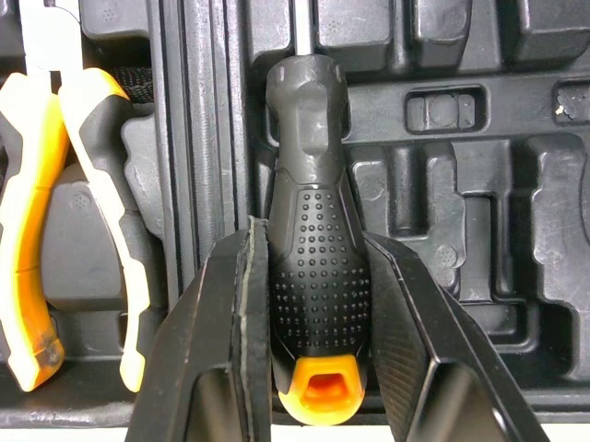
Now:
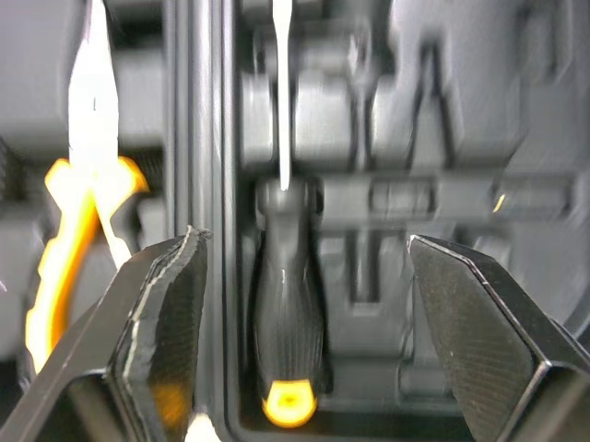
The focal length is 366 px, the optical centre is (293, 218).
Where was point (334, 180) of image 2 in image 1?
[361, 93]
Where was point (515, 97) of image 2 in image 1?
out of view
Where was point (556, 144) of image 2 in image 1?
out of view
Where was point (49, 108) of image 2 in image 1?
out of view
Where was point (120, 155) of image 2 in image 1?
[87, 57]
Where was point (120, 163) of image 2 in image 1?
[87, 68]
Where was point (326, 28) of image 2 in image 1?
out of view
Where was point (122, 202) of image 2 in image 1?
[93, 118]
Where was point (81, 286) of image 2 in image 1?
[48, 230]
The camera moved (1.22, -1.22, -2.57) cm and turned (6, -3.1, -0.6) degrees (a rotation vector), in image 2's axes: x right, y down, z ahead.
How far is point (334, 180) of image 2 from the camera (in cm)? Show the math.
Same point in image 1: (361, 93)
Lens distortion: small
With the camera's turn undone = (361, 93) rotated by (-6, 3.1, 0.6) degrees = (380, 134)
Shift in x = 380 − 334 = 46 px
Pixels from centre = 380 − 293 = 87 px
Depth = (focal length × move right − pixels from centre × move ahead) ÷ shift = (366 × 1.22 − 87 × (-2.57)) ÷ 46 = (446.52 − (-223.59)) ÷ 46 = 670.11 ÷ 46 = 14.6 cm
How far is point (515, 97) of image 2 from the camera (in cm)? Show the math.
Same point in image 1: out of view, so can't triangulate
Estimated depth ≈ 12.3 cm
